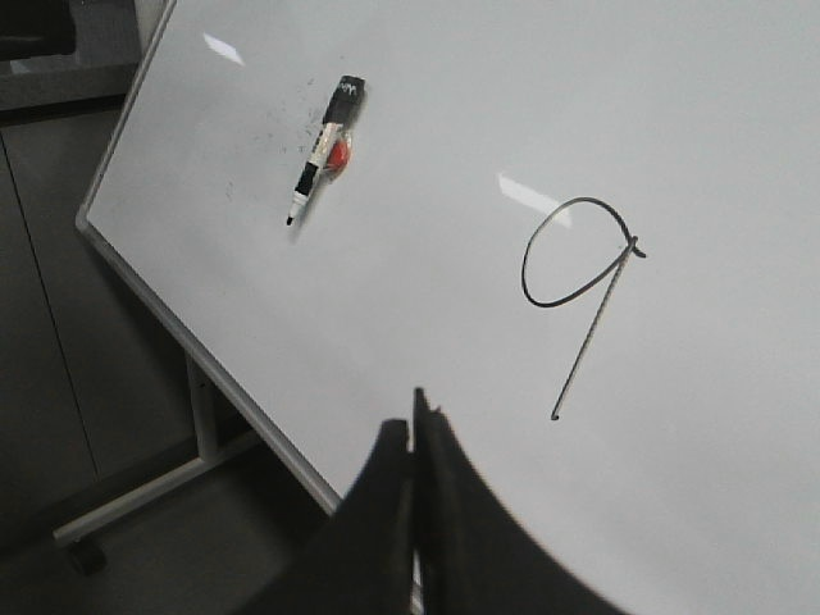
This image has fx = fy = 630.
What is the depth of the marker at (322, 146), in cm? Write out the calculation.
Actual size ≈ 13.4 cm
Opposite edges: (288, 215), (357, 77)
Size in the image = √((357 − 288)² + (215 − 77)²) = 154 px
Distance from the camera = focal length × actual size ÷ size in the image = 630 × 13.4 ÷ 154 = 54.8 cm
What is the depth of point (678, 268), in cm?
37.8
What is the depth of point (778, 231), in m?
0.349
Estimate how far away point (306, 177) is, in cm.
54.7
